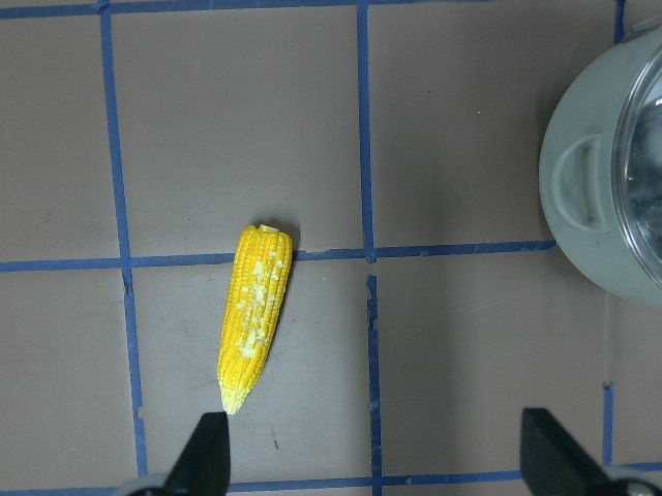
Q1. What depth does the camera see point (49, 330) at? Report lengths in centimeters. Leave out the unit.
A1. 47.6

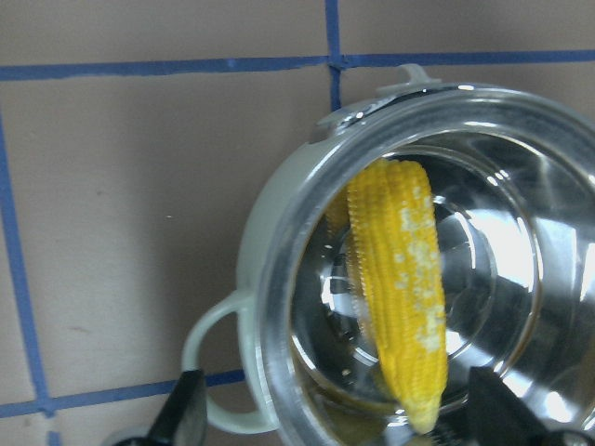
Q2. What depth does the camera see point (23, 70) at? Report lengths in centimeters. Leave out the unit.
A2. 29.8

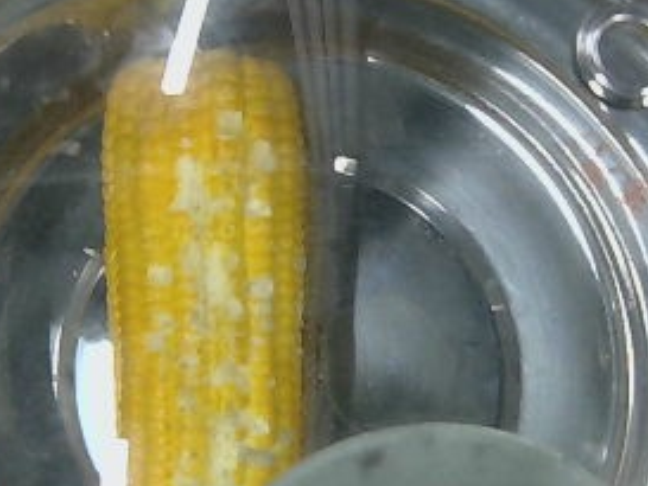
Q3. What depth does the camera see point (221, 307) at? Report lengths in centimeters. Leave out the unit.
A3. 26.6

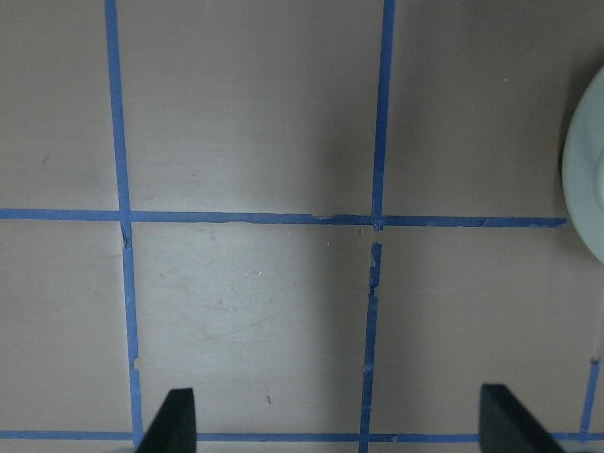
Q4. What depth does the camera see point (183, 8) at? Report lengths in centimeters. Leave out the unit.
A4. 40.2

